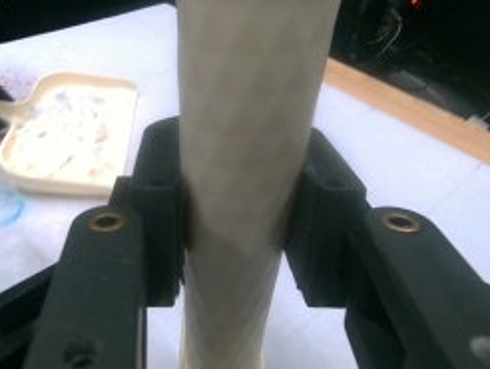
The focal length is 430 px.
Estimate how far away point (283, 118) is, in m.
0.07
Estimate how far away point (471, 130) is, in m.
0.49
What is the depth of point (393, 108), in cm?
51.8
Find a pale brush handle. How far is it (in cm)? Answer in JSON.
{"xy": [251, 102], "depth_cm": 6.8}
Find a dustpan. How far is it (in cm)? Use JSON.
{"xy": [64, 136], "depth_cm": 41.8}
